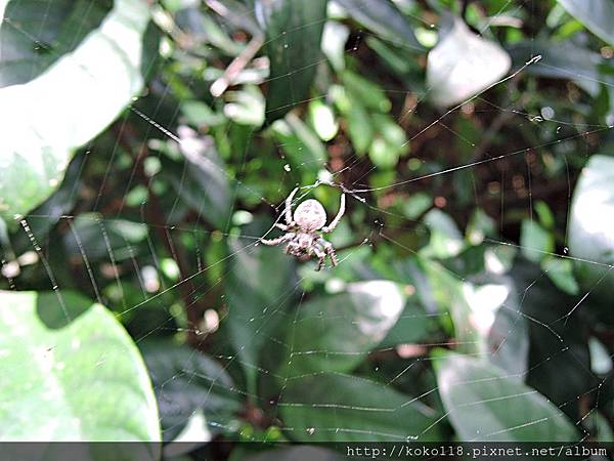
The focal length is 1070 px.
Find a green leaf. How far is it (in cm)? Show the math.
Pixel: (354, 411)
Opposite edges: (280, 403), (436, 419)
Size in pixels = √((436 − 280)² + (419 − 403)²) = 157 px
True size ≈ 7.5 cm
Distance from the camera = focal length × true size ÷ size in pixels = 1070 × 7.5 ÷ 157 = 51.1 cm
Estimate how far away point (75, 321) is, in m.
0.432
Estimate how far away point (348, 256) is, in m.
0.593
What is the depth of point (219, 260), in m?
0.556
